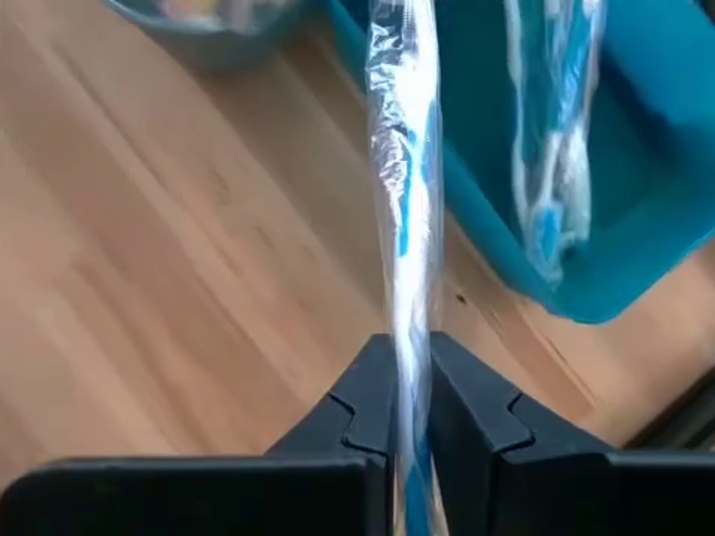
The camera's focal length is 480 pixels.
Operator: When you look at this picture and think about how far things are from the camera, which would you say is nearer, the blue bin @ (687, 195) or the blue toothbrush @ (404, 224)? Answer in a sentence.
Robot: That's the blue toothbrush.
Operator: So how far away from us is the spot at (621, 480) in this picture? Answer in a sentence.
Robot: That's 35 millimeters.
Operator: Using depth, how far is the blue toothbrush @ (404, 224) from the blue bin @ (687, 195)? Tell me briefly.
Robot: Estimated: 202 millimeters.
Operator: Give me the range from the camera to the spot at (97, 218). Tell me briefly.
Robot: 240 millimeters from the camera.
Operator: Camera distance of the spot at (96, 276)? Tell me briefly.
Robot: 239 millimeters from the camera.
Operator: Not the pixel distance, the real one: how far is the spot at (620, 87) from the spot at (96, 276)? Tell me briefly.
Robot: Roughly 281 millimeters.
